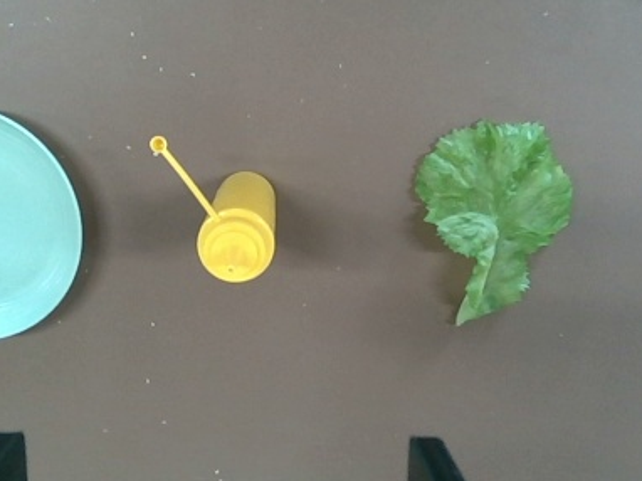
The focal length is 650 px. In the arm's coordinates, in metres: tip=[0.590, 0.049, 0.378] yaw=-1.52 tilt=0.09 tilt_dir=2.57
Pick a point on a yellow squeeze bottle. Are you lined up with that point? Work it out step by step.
Yellow squeeze bottle: pixel (237, 244)
Going straight down, the gripper lands at: (264, 239)
Offset right in the picture ≈ -0.016 m
Offset up in the picture ≈ -0.002 m
Picture right, in the arm's axes = (cos(yaw), sin(yaw)) = (cos(-1.52), sin(-1.52)) = (0.051, -0.999)
Picture up, in the arm's axes = (-sin(yaw), cos(yaw)) = (0.999, 0.051)
Move = offset right × picture right + offset up × picture up = -0.016 × (0.051, -0.999) + (-0.002) × (0.999, 0.051) = (-0.003, 0.016) m
Target = tip + move = (0.590, 0.049) + (-0.003, 0.016) = (0.587, 0.065) m
Length of the move = √((-0.003)² + 0.016²) = 0.016 m
Lined up (within 0.02 m)? 0.016 < 0.02, so yes
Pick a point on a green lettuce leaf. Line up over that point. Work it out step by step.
Green lettuce leaf: pixel (491, 185)
Going straight down, the gripper lands at: (264, 239)
Offset right in the picture ≈ 0.175 m
Offset up in the picture ≈ 0.011 m
Picture right, in the arm's axes = (cos(yaw), sin(yaw)) = (cos(-1.52), sin(-1.52)) = (0.051, -0.999)
Picture up, in the arm's axes = (-sin(yaw), cos(yaw)) = (0.999, 0.051)
Move = offset right × picture right + offset up × picture up = 0.175 × (0.051, -0.999) + 0.011 × (0.999, 0.051) = (0.020, -0.174) m
Target = tip + move = (0.590, 0.049) + (0.020, -0.174) = (0.610, -0.125) m
Length of the move = √(0.020² + (-0.174)²) = 0.175 m
Lined up before moving (within 0.02 m)? 0.175 ≥ 0.02, so no
